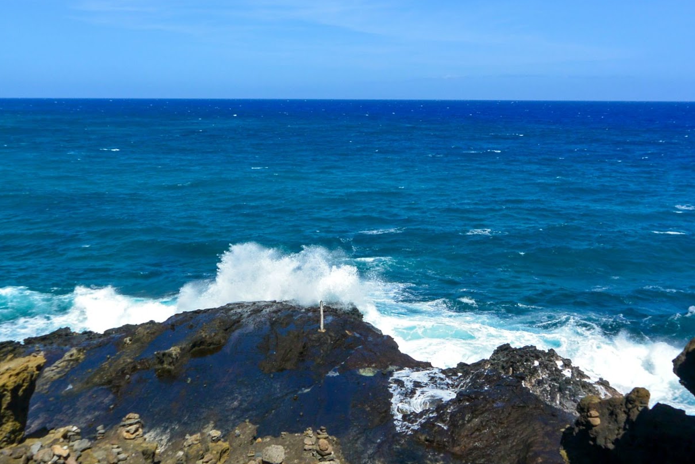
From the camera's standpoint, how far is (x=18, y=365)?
1662 cm

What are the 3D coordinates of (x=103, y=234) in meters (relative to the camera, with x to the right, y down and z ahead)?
(-19.21, 0.19, 43.82)

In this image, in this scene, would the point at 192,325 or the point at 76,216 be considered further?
the point at 76,216

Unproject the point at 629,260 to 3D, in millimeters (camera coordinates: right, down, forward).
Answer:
(19812, 1998, 37956)

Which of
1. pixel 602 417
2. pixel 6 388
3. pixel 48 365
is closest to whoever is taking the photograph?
pixel 602 417

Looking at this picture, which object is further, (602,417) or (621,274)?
(621,274)

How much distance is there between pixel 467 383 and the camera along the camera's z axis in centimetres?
1952

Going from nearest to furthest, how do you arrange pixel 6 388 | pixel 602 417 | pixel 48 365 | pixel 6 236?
pixel 602 417
pixel 6 388
pixel 48 365
pixel 6 236

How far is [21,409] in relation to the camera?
1637cm

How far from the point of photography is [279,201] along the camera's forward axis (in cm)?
5611

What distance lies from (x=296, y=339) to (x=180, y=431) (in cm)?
630

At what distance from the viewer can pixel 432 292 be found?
106ft

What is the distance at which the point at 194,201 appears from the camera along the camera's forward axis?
55.6 metres

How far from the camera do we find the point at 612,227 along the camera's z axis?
151 ft

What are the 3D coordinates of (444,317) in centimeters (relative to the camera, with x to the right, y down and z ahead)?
(510, 449, 2881)

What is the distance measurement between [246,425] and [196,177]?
56.0 metres

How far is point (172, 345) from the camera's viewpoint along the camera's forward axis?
2267cm

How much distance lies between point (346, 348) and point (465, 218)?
29.9 metres

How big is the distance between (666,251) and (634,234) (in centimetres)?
435

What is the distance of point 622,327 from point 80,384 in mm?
24954

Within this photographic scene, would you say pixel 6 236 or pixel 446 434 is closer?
pixel 446 434

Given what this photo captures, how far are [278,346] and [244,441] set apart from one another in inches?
227

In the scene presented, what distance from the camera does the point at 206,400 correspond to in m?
19.1
